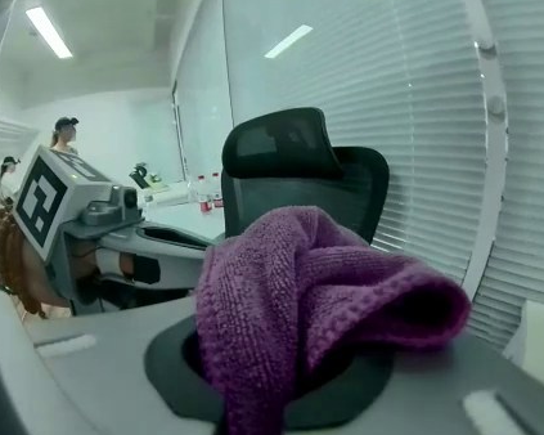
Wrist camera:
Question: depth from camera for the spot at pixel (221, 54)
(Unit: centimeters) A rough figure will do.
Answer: 98 cm

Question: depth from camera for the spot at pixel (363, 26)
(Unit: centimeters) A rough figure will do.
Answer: 32 cm

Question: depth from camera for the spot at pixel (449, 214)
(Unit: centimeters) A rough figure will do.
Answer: 33 cm

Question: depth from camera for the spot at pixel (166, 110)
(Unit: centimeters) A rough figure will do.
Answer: 381 cm

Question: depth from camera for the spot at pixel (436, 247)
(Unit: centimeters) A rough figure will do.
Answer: 37 cm

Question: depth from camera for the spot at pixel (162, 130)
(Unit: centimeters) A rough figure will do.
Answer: 392 cm

